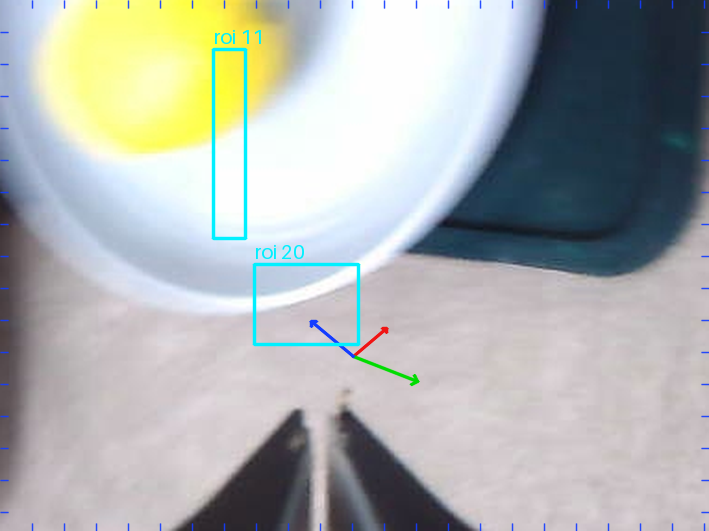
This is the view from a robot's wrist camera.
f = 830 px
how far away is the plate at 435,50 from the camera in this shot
23.5 centimeters.

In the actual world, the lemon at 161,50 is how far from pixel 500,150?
9.8 centimeters.

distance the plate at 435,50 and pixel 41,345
19.9 centimeters.

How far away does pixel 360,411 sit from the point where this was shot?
27.5 centimeters.

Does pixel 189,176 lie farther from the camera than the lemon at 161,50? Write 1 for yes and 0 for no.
1

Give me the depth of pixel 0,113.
28.5 centimeters.

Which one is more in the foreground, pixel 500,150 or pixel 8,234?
Pixel 500,150.

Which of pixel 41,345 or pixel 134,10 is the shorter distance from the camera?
Pixel 134,10.

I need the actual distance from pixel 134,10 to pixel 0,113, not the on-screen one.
9.5 centimeters.

